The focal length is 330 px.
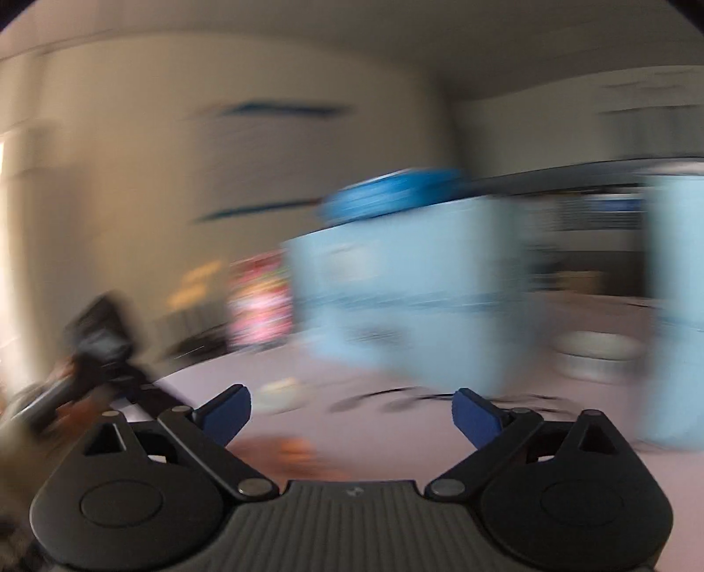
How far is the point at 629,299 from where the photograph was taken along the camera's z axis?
652 millimetres

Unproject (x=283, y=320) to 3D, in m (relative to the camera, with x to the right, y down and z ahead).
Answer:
(-0.115, 0.012, 0.521)

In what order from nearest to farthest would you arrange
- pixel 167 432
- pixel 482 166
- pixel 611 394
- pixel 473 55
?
pixel 167 432 < pixel 611 394 < pixel 473 55 < pixel 482 166

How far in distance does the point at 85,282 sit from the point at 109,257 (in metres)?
0.185

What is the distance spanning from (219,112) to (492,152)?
9.233 ft

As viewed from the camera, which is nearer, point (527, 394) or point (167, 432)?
point (167, 432)

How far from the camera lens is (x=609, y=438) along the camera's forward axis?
62 millimetres

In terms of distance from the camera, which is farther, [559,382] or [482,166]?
[482,166]

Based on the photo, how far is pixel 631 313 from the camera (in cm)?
56.8

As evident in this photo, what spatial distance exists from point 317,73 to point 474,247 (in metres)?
2.216

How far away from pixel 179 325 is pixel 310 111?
5.164ft

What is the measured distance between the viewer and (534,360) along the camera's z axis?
1.605 feet

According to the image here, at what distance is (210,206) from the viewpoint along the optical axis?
160.5 cm

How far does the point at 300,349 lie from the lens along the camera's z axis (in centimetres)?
75.5

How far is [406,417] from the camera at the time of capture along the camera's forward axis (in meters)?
0.415

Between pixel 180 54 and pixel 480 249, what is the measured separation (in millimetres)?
2092

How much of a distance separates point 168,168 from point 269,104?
0.752 m

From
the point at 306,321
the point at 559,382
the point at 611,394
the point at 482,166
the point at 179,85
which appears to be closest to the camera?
the point at 611,394

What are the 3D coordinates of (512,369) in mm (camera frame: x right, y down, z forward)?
(235, 85, 446)

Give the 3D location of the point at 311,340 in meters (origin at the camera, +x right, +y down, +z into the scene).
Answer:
(-0.107, 0.069, 0.804)

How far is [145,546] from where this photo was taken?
36 millimetres

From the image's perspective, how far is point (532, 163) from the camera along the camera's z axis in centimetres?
279.4

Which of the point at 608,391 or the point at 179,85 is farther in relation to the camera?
the point at 179,85
